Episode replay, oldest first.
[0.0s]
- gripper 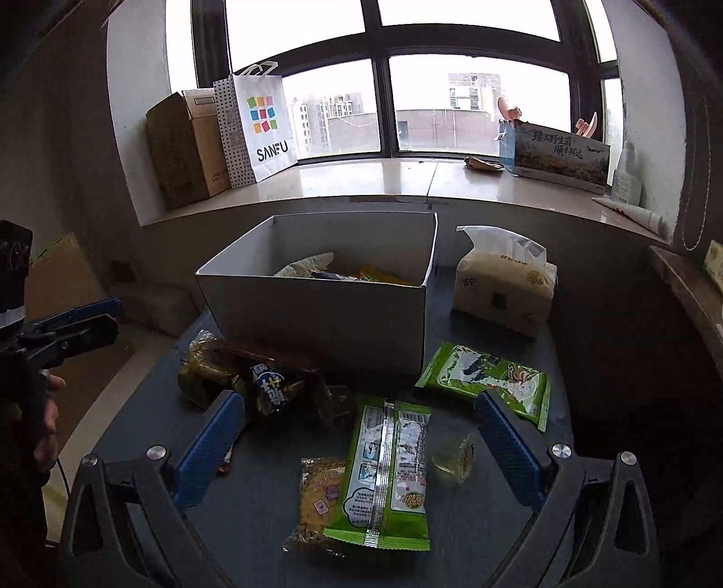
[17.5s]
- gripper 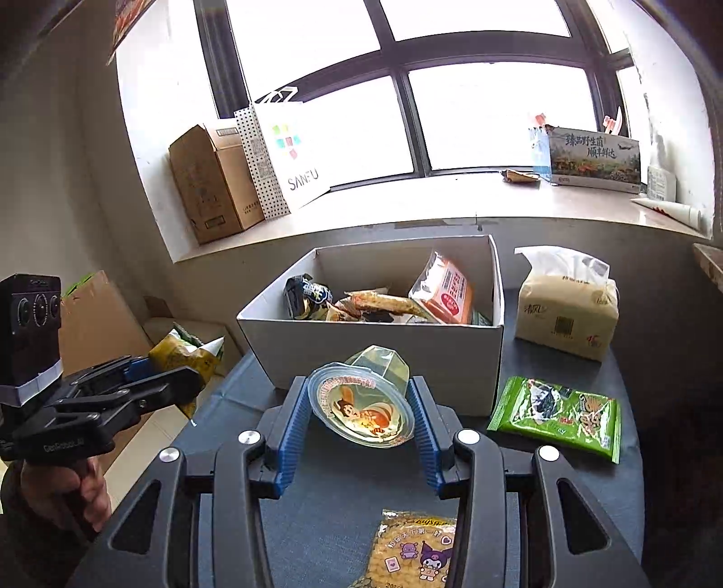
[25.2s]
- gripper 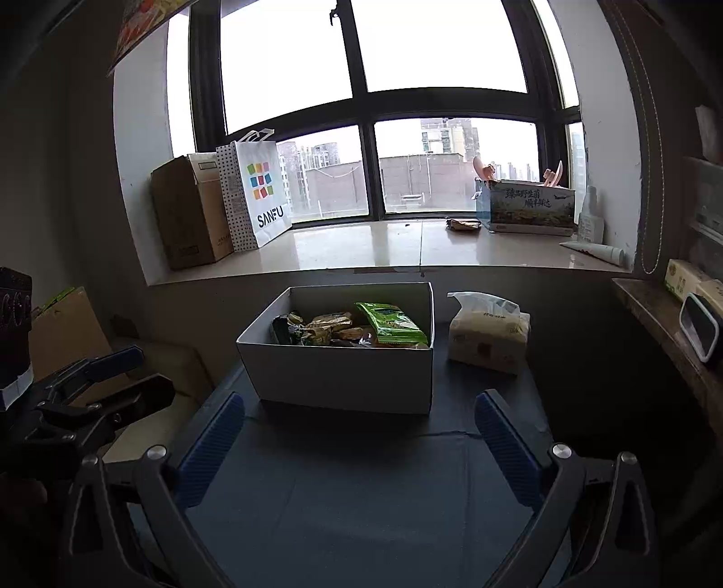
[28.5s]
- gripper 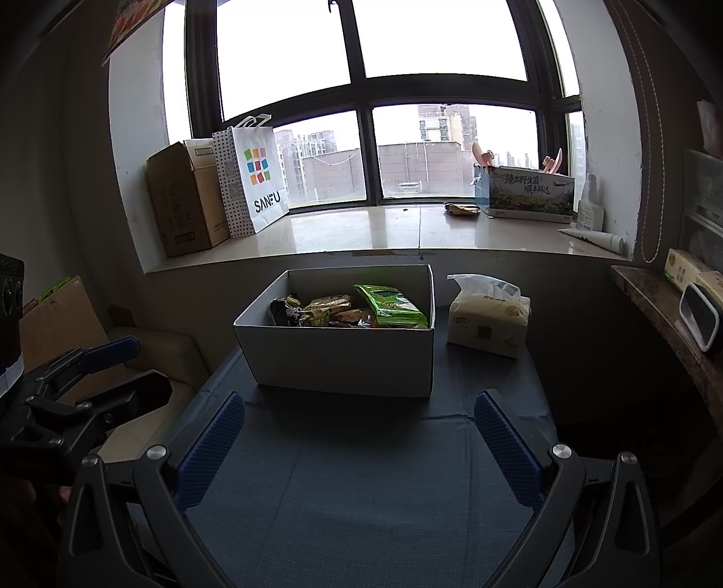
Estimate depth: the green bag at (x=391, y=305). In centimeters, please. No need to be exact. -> 42 cm
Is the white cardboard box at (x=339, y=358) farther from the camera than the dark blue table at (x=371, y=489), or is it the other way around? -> The white cardboard box
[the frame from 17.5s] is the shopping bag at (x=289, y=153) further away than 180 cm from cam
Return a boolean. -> False
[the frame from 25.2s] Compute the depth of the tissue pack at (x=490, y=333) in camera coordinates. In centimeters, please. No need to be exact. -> 41 cm
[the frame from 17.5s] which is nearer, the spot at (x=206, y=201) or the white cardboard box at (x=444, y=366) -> The white cardboard box at (x=444, y=366)
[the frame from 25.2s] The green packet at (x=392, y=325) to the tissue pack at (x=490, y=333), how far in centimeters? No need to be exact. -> 16 cm
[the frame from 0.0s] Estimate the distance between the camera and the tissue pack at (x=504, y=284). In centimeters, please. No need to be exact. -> 31 cm
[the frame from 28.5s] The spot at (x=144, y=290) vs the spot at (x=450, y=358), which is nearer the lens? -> The spot at (x=450, y=358)
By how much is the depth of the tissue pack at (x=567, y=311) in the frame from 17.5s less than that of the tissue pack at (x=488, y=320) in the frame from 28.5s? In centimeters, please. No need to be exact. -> 15 cm
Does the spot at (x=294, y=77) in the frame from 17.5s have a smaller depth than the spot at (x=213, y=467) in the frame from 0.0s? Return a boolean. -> False
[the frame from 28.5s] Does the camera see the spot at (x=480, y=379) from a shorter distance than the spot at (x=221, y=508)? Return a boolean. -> False
